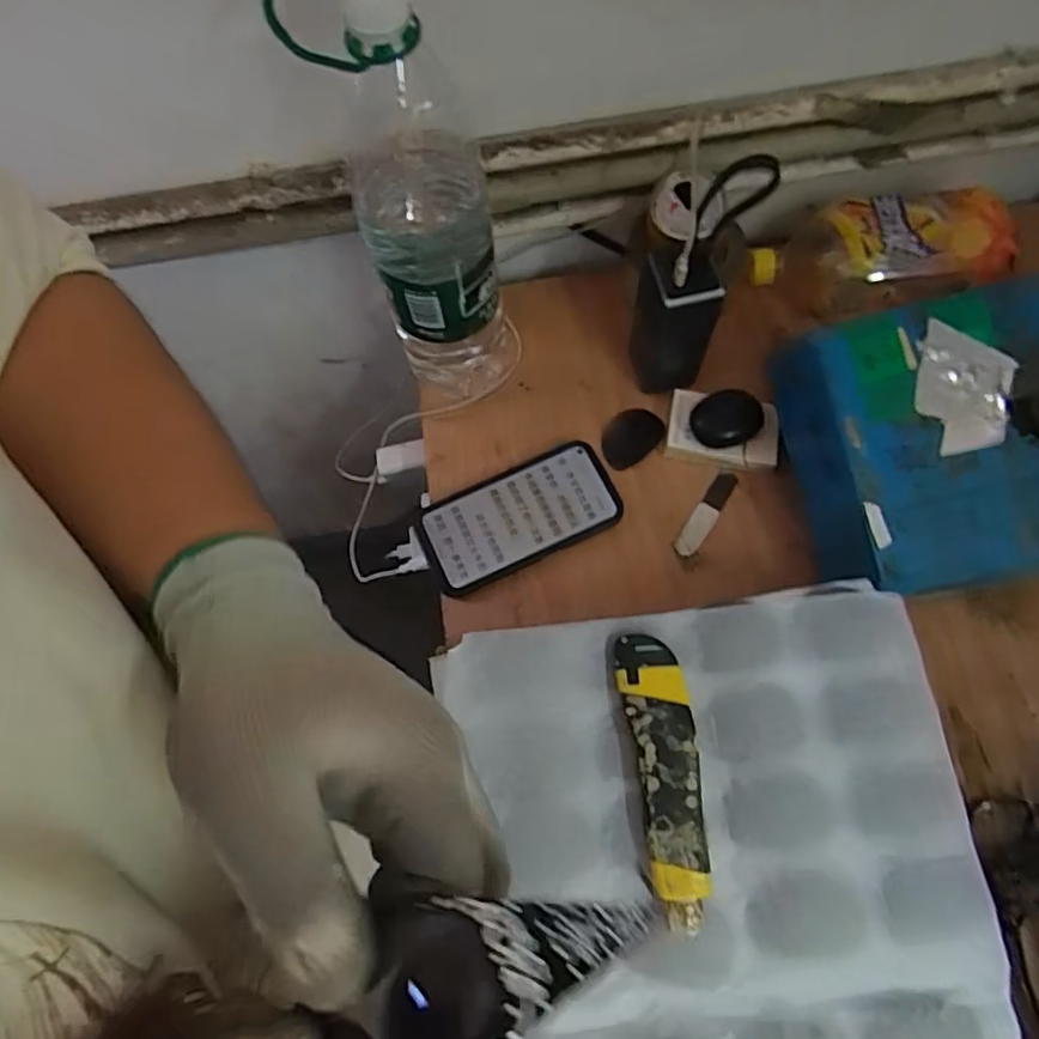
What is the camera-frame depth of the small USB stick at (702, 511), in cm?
56.0
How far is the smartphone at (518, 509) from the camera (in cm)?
56.0
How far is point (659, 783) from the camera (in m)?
0.38
